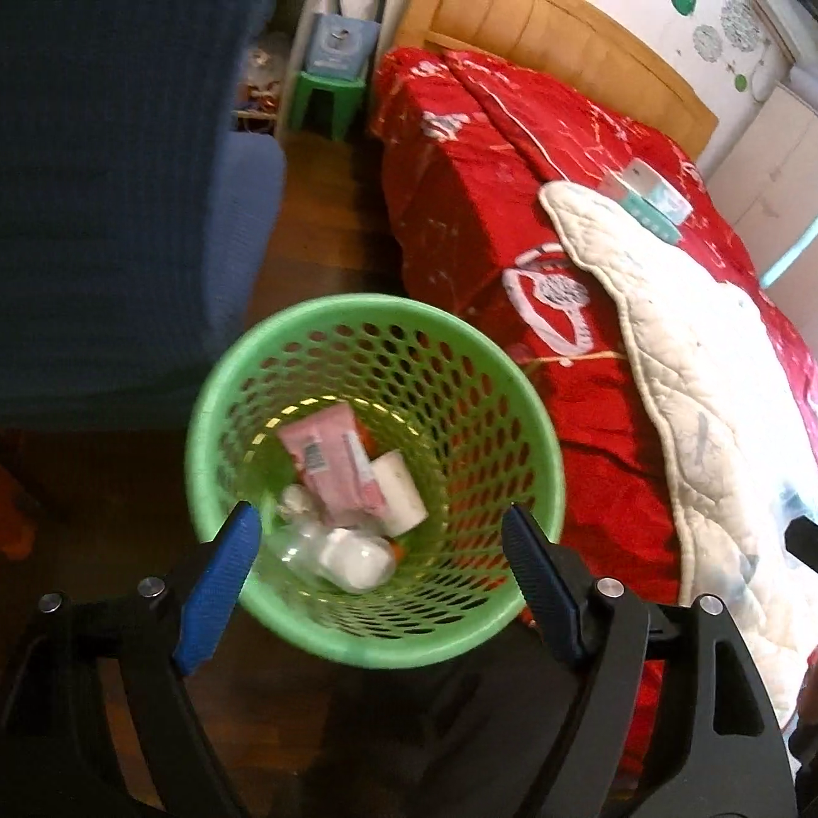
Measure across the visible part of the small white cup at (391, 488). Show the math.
True size ≈ 8.7 cm
Edge pixels: (378, 458), (410, 530)
Size in pixels = √((410 − 378)² + (530 − 458)²) = 79 px
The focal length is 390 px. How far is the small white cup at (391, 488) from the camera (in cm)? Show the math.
Distance from the camera = focal length × true size ÷ size in pixels = 390 × 8.7 ÷ 79 = 42.9 cm
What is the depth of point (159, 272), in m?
0.15
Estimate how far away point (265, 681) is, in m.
0.49
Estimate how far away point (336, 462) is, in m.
0.38
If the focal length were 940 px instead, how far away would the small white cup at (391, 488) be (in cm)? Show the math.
Distance from the camera = focal length × true size ÷ size in pixels = 940 × 8.7 ÷ 79 = 103.5 cm
